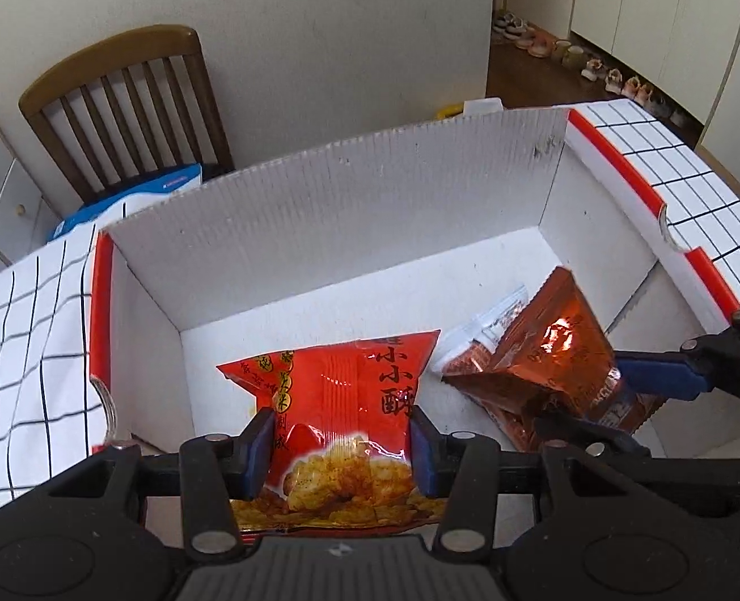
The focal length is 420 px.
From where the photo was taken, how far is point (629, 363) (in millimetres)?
148

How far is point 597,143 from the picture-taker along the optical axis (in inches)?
8.01

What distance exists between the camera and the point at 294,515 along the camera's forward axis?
120 mm

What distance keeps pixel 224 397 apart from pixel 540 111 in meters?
0.252

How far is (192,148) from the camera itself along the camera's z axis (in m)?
0.854

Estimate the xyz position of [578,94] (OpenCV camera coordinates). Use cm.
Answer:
(106.9, -104.5, 178.3)

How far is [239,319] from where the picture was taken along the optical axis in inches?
10.52

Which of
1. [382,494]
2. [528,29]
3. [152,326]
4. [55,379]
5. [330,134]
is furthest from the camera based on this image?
[528,29]

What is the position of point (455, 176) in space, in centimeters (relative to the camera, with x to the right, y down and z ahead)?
(5.1, -7.3, 23.8)

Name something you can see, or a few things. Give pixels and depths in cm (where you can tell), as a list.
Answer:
- Oreo bag [554, 358]: 15.5 cm
- bright red snack bag [338, 386]: 13.9 cm
- white cardboard box [344, 204]: 22.8 cm
- blue-and-white pack [134, 199]

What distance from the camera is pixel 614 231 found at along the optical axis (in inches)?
8.46

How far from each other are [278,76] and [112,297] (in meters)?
0.900

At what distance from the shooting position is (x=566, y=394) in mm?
146

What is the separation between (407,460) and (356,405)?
2.4 cm

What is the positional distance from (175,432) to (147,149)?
35.09 inches

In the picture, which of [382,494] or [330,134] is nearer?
[382,494]

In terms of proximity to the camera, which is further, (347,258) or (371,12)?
(371,12)

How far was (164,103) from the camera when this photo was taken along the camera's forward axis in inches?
30.47
